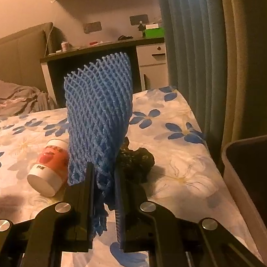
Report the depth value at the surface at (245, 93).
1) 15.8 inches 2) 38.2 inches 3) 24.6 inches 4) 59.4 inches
1
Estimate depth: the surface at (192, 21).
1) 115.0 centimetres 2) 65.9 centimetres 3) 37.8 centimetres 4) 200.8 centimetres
2
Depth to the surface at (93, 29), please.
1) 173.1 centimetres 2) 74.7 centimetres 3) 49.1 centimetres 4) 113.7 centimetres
1
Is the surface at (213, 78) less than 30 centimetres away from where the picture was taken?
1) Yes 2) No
2
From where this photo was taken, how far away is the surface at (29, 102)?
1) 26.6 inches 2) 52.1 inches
2
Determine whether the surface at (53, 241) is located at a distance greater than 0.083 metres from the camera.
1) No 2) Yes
1
